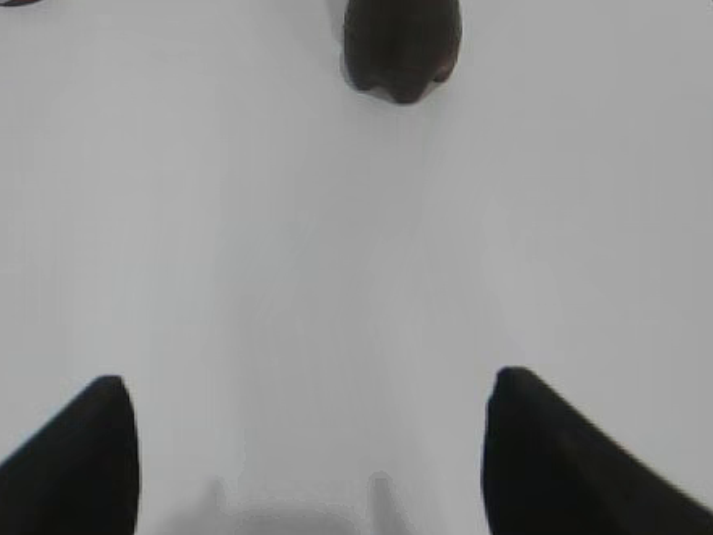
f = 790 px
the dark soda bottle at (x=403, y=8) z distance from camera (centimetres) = 36
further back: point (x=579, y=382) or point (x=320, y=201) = point (x=320, y=201)
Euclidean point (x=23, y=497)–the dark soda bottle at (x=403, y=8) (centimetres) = 32
